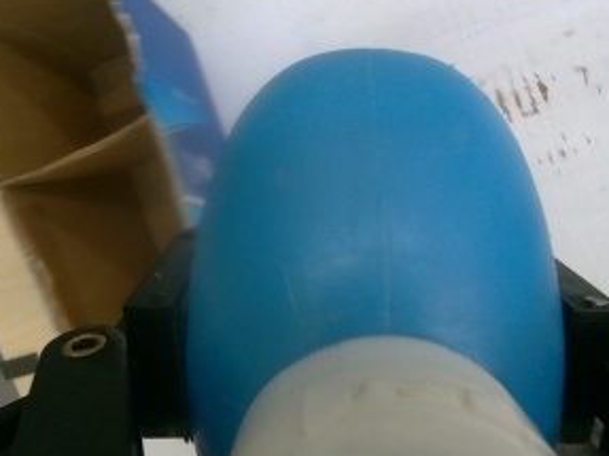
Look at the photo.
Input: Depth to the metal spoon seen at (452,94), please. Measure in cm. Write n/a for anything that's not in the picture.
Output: n/a
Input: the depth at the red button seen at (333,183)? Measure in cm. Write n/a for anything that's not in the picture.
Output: n/a
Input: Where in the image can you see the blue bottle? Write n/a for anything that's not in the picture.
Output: (374,234)
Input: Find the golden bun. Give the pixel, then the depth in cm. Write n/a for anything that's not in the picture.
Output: n/a
